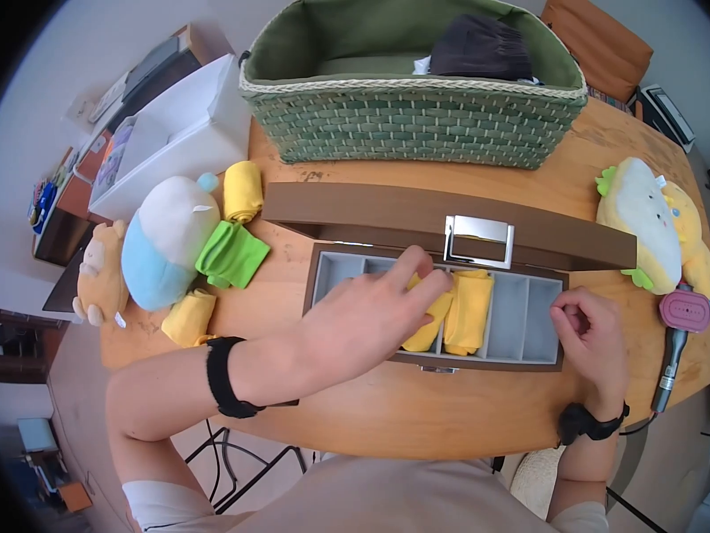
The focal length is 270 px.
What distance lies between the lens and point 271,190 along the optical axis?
0.198m

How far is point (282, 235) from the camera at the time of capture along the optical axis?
1.232 feet

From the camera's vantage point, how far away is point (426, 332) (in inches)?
10.78

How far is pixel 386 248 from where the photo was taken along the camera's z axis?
0.982 feet

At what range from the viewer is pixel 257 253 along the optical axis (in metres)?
0.359

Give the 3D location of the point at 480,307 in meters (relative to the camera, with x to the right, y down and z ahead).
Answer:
(0.130, 0.042, 0.259)

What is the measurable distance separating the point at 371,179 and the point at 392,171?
0.105 feet

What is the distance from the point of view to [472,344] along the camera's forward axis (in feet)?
0.868

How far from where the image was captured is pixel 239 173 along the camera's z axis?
368 millimetres

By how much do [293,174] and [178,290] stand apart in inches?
9.48

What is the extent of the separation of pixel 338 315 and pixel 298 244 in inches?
7.23

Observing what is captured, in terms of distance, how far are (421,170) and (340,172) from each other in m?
0.116

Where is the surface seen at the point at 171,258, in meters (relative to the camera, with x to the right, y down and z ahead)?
(-0.250, -0.013, 0.307)

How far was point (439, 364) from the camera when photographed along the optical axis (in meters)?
0.270

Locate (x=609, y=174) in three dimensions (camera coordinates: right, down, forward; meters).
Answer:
(0.392, -0.153, 0.266)

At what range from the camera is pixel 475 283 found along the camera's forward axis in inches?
10.18
